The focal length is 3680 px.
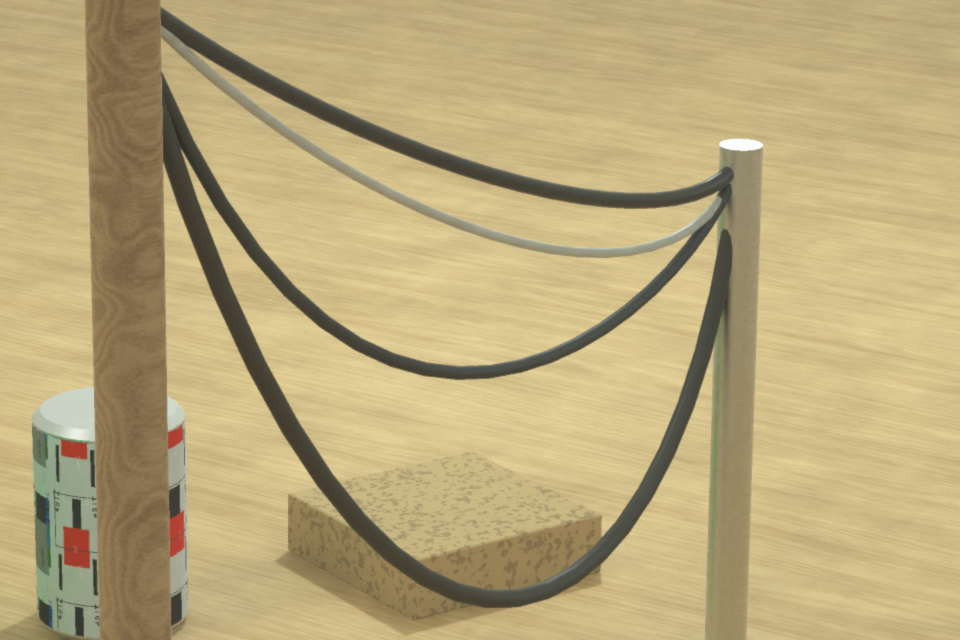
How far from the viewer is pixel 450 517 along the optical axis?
186.5 centimetres

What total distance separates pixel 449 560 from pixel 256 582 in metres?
0.108

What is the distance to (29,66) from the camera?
2.900 metres

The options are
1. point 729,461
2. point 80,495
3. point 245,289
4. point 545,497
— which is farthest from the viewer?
point 245,289

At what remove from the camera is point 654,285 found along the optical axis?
4.795ft

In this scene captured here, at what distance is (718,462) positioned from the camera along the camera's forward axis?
152.1cm

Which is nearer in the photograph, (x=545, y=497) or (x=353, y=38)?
(x=545, y=497)

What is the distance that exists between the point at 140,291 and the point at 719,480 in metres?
0.364

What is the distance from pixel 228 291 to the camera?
1.281 metres

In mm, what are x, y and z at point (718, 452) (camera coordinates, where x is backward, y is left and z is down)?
(-1520, -98, 55)

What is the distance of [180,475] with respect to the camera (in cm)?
178.2

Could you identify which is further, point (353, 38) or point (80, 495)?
point (353, 38)

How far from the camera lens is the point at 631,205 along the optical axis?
143.8cm

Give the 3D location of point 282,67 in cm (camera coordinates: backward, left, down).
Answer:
(-290.5, 15.6, -19.9)

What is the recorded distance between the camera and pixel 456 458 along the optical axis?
1.949 metres

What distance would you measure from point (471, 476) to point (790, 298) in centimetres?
46.7

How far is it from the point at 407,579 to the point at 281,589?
0.251 feet

